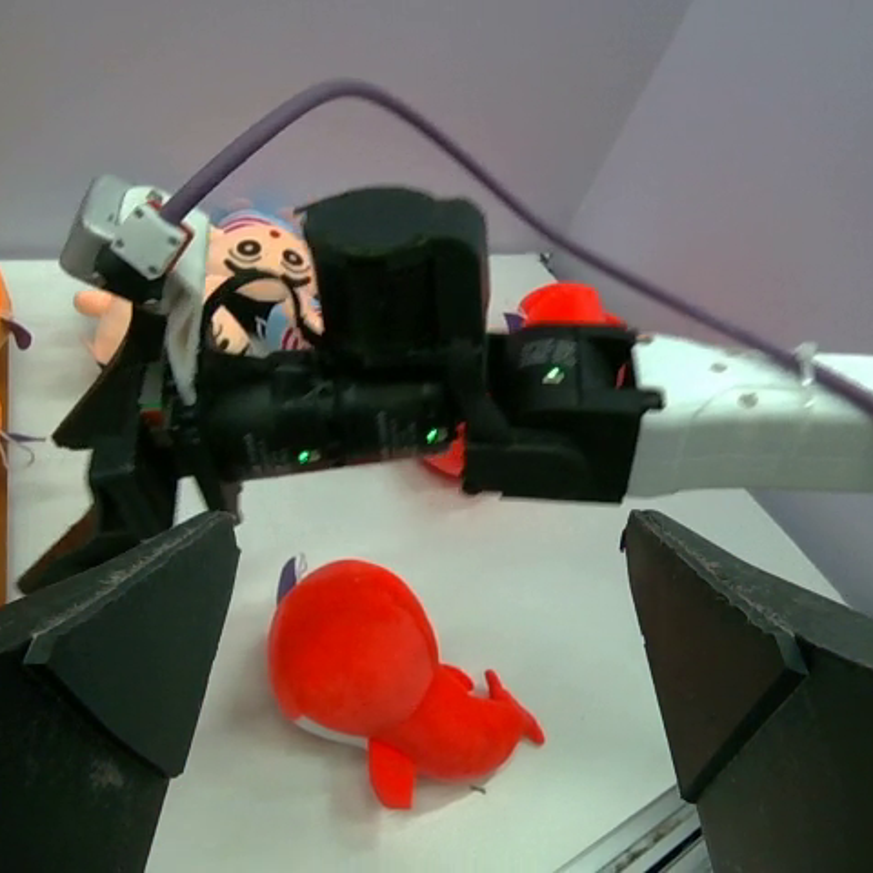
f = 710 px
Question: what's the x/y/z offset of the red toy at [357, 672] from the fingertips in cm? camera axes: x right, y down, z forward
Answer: (-5.6, 12.3, 29.0)

